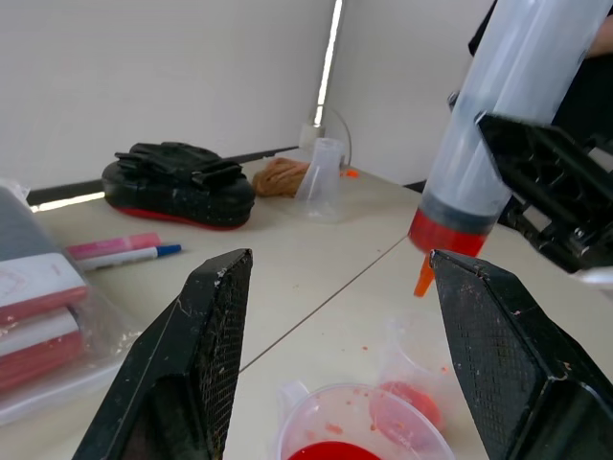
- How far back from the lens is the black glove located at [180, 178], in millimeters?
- 516 mm
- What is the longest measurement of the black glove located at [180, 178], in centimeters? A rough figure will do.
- 22 cm
